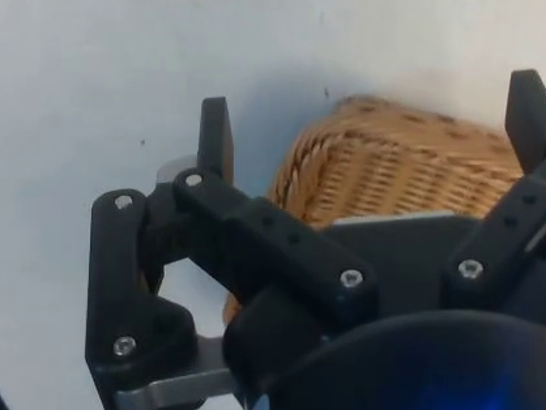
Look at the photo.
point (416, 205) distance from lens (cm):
46.9
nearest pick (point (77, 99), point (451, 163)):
point (451, 163)
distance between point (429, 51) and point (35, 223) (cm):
27.3
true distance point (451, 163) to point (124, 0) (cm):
18.6
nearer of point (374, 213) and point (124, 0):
point (124, 0)
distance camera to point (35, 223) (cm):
52.0
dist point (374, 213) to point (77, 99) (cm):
18.7
